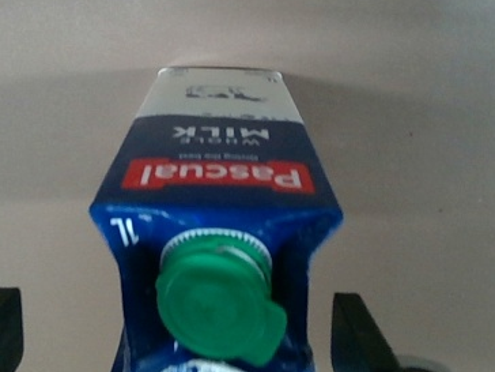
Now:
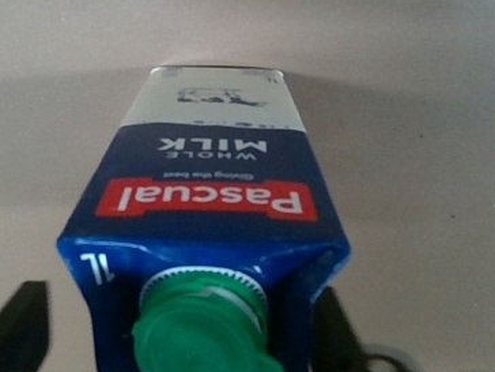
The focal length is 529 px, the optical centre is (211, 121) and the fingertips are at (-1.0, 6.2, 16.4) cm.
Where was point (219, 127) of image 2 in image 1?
[226, 118]
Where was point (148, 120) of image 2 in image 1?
[161, 112]
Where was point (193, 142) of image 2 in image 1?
[203, 130]
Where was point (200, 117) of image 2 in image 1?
[208, 110]
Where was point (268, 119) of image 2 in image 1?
[269, 112]
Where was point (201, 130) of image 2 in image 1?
[210, 120]
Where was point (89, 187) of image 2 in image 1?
[112, 166]
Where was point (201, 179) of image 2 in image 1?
[212, 159]
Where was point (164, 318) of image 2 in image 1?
[182, 273]
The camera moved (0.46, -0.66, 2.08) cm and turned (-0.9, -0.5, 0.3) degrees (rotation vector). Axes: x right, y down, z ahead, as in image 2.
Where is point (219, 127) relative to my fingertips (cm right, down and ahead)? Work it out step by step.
Match in image 1: (226, 118)
Lens distortion: small
With the camera's turn undone = (226, 118) rotated by (0.9, 0.5, -0.3) degrees = (231, 110)
Parallax in y = 110 - 127 = -17 px
Pixels from centre = 110 - 121 = -11 px
Depth = (focal length × move down - pixels from centre × move ahead) / parallax = (529 × (-0.66) - (-11) × 2.08) / (-17) = (-349.14 - (-22.88)) / (-17) = -326.26 / (-17) = 19.2 cm
Right of the camera = (x - centre x) × depth / focal length = (219 - 211) × 19.2 / 529 = 0.3 cm
Down from the camera = (y - centre y) × depth / focal length = (127 - 121) × 19.2 / 529 = 0.2 cm
From the fingertips = (right, down, depth) - fingertips = (0.3, 0.2, 19.2) - (-1.0, 6.2, 16.4) = (1.3, -6.0, 2.8) cm
Between the fingers? no
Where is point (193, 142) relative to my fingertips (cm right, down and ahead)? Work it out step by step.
Match in image 1: (203, 130)
Lens distortion: small
With the camera's turn undone = (203, 130) rotated by (0.9, 0.5, -0.3) degrees = (208, 122)
Parallax in y = 122 - 142 = -20 px
Pixels from centre = 122 - 121 = 1 px
Depth = (focal length × move down - pixels from centre × move ahead) / parallax = (529 × (-0.66) - 1 × 2.08) / (-20) = (-349.14 - 2.08) / (-20) = -351.22 / (-20) = 17.6 cm
Right of the camera = (x - centre x) × depth / focal length = (193 - 211) × 17.6 / 529 = -0.6 cm
Down from the camera = (y - centre y) × depth / focal length = (142 - 121) × 17.6 / 529 = 0.7 cm
From the fingertips = (right, down, depth) - fingertips = (-0.6, 0.7, 17.6) - (-1.0, 6.2, 16.4) = (0.4, -5.5, 1.2) cm
Between the fingers? no
